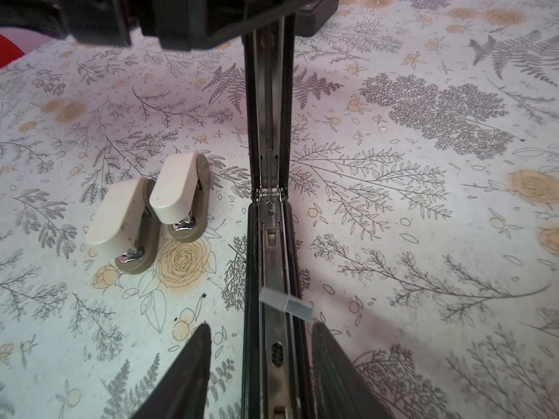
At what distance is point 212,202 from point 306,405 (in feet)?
0.448

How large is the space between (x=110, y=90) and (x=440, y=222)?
1.252 feet

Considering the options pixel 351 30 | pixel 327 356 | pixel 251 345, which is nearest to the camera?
pixel 327 356

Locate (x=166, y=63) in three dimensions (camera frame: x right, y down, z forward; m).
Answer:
(-0.156, -0.188, 0.307)

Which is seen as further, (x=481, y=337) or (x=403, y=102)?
(x=403, y=102)

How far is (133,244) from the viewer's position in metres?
0.153

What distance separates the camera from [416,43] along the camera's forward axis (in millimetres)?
279

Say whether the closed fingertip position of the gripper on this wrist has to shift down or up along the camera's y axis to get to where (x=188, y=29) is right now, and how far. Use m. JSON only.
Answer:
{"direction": "up", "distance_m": 0.097}

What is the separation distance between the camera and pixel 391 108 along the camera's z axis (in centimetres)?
22.7

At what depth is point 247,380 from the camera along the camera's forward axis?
0.354 ft

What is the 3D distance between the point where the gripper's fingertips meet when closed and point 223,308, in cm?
6.0

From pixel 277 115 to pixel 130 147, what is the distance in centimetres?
18.5

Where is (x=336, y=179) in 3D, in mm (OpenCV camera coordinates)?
(45, -23, 191)

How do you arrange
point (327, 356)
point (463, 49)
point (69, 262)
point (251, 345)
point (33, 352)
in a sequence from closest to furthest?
point (327, 356) < point (251, 345) < point (33, 352) < point (69, 262) < point (463, 49)

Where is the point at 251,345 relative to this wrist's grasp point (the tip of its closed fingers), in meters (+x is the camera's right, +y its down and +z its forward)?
(-0.005, 0.013, 0.019)

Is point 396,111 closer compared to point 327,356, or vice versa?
point 327,356

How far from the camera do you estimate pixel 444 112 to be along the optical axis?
0.220 metres

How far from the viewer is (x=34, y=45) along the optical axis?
1.356ft

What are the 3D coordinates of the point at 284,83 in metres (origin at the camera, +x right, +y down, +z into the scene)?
(0.002, -0.058, 0.115)

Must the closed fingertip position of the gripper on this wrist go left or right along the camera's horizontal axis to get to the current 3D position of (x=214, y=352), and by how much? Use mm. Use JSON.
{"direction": "left", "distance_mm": 30}

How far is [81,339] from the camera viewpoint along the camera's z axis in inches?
5.62

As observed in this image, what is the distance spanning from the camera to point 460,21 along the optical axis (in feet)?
0.964

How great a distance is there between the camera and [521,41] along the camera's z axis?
0.263 meters

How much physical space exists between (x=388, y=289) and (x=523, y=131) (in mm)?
174

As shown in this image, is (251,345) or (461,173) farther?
(461,173)

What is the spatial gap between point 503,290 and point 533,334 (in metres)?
0.021

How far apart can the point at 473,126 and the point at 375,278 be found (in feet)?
0.517
